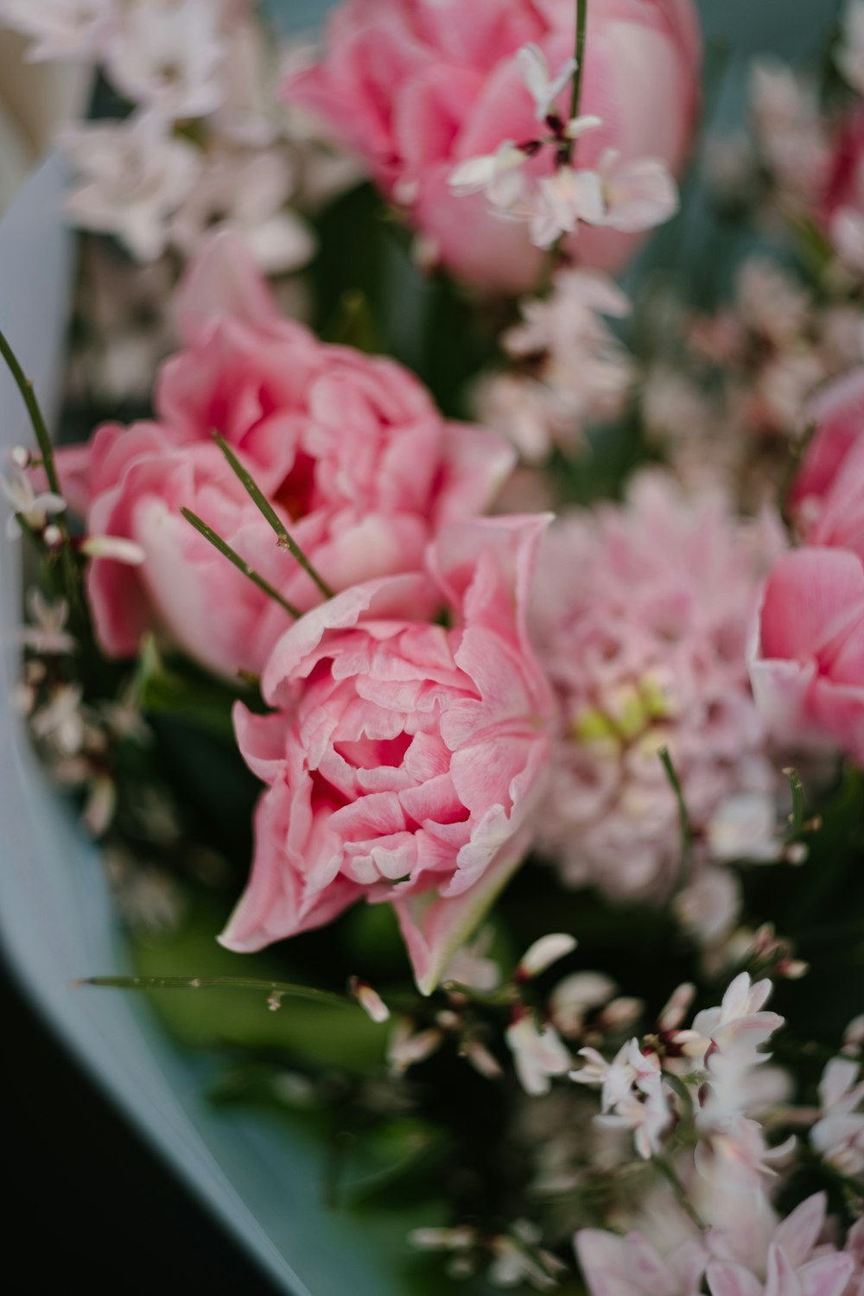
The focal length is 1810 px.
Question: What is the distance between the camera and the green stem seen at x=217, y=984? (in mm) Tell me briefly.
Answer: 282 millimeters from the camera.

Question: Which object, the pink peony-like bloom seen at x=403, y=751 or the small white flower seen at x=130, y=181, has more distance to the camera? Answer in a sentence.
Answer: The small white flower is farther.

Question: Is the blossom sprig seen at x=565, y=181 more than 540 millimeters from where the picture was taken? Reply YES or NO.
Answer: NO

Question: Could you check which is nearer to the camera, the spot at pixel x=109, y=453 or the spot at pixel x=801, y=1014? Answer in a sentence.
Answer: Pretty sure it's the spot at pixel x=109, y=453.

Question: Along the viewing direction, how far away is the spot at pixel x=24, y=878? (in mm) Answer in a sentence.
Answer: The spot at pixel x=24, y=878 sits about 306 millimeters away.

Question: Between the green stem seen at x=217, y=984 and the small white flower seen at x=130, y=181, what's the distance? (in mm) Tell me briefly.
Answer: About 156 millimeters.

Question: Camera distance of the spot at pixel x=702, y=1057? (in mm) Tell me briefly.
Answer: 287 millimeters.

